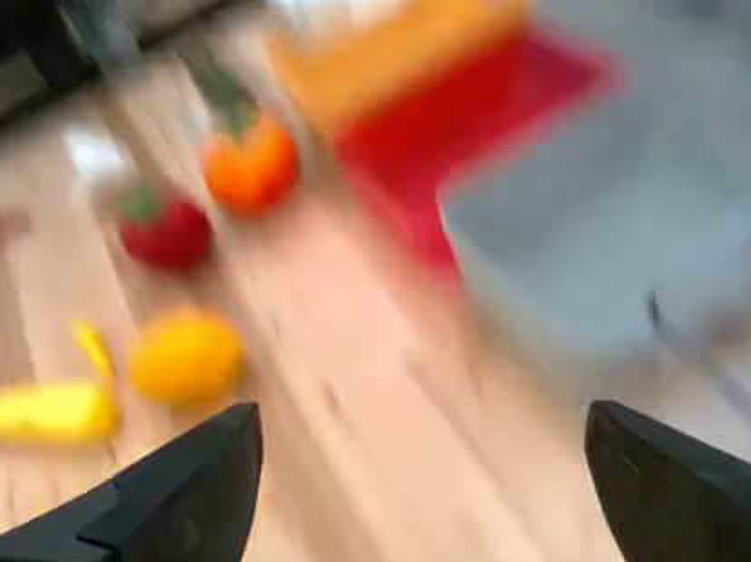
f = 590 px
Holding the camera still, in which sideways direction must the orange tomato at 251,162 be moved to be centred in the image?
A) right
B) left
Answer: A)
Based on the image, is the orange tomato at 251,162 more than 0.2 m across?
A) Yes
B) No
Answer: B)
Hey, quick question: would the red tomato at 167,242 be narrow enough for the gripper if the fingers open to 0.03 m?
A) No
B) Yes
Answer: A)
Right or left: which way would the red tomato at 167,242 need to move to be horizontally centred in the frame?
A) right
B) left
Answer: A)
